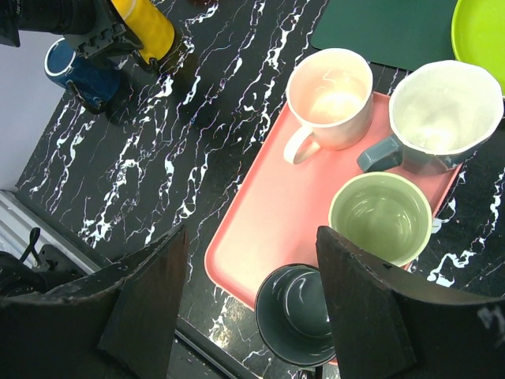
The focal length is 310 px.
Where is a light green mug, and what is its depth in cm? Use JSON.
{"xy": [379, 209], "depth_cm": 34.9}
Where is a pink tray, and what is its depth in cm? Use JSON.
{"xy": [265, 233], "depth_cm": 40.0}
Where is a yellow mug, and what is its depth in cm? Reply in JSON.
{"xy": [143, 17], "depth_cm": 45.8}
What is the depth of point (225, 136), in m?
0.453
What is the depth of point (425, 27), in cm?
38.0
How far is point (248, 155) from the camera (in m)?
0.434
